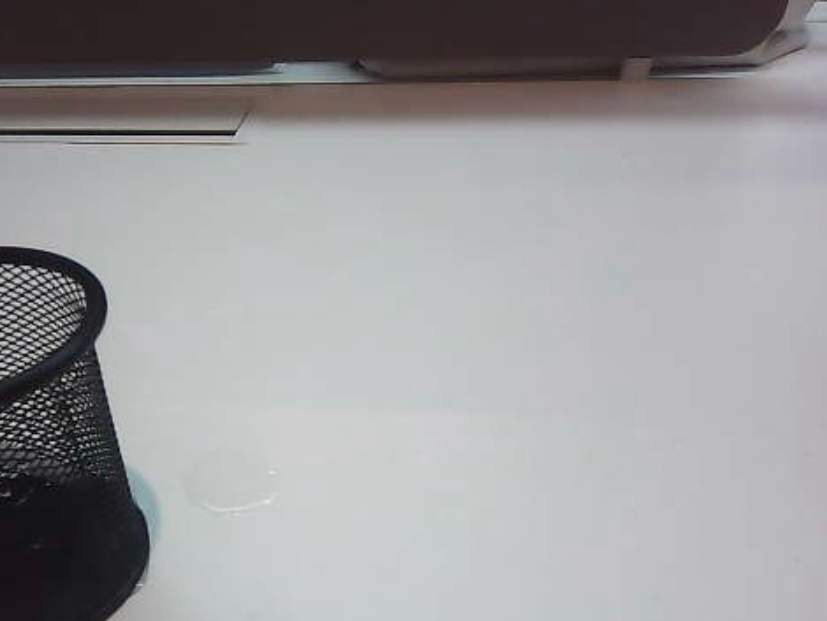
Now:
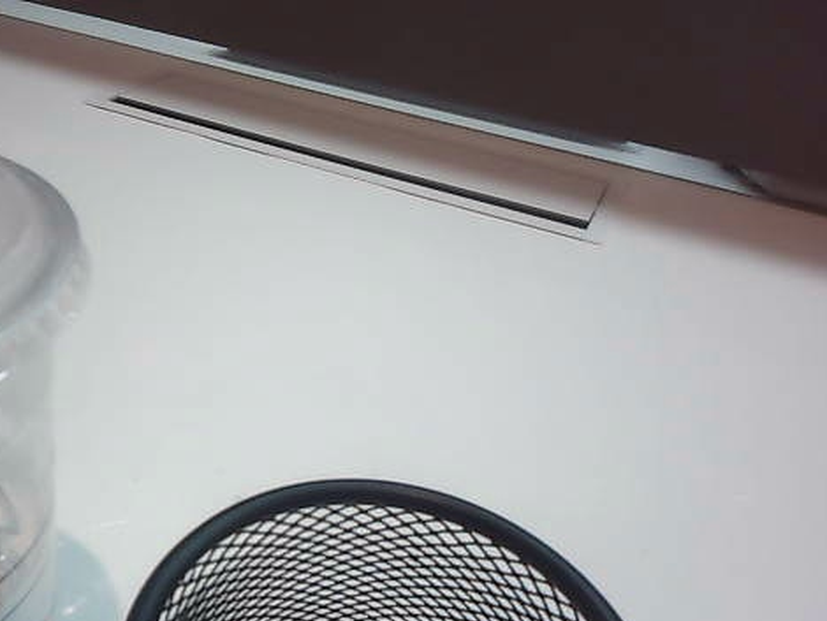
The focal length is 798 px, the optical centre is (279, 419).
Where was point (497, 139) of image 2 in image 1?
[162, 88]
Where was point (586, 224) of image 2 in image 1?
[234, 132]
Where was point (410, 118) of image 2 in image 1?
[88, 88]
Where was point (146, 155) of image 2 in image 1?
out of view
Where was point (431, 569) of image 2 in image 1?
[1, 304]
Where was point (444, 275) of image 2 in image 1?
[114, 192]
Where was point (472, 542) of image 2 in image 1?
[11, 273]
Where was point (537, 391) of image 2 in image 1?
[186, 249]
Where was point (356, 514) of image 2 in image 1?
out of view
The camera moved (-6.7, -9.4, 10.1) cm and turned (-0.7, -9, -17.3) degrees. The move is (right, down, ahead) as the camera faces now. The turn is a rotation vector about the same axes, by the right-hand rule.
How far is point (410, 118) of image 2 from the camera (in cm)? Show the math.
In image 1: (88, 88)
Lens distortion: small
With the camera's turn undone = (88, 88) rotated by (0.7, 9, 17.3) degrees = (321, 59)
Parallax in x = 321 − 410 = -89 px
Pixels from centre = 321 − 279 = 42 px
Depth = (focal length × move right − pixels from centre × move ahead) ÷ parallax = (798 × (-6.7) − 42 × 10.1) ÷ (-89) = (-5346.6 − 424.2) ÷ (-89) = -5770.8 ÷ (-89) = 64.8 cm
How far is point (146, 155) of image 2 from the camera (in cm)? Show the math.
In image 1: out of view, so can't triangulate
Estimated depth ≈ 54.9 cm
